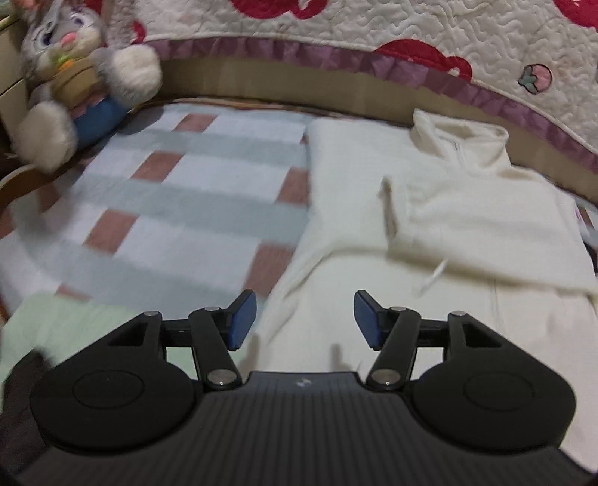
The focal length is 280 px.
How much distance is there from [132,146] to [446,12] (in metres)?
0.572

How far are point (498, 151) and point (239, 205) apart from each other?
414 millimetres

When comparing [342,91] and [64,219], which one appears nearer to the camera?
[64,219]

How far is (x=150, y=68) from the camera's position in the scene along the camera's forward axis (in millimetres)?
384

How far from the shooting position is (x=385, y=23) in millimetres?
337

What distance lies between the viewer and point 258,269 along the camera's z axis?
0.275 meters

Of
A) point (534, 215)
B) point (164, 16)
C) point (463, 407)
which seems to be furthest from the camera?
point (164, 16)

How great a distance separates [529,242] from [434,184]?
0.145 metres

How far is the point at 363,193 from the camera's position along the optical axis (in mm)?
314

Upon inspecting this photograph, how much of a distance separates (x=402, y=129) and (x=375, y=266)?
0.271 metres

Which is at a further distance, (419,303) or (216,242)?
(216,242)

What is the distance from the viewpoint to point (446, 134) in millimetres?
384

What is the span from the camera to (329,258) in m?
0.282

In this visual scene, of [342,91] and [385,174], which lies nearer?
[385,174]

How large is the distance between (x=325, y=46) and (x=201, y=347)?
44.5cm

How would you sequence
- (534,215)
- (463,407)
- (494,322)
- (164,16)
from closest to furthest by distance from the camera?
(463,407), (494,322), (534,215), (164,16)

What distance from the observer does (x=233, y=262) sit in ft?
0.919

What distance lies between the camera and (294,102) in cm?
50.6

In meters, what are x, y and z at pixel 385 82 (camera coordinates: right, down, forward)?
(0.144, -0.256, 0.423)

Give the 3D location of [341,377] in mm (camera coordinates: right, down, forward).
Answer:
(9, 36, 61)

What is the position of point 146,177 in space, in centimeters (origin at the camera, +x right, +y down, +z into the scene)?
(-23.0, -7.8, 36.4)

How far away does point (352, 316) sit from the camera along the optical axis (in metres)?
0.244

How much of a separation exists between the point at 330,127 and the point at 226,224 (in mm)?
206
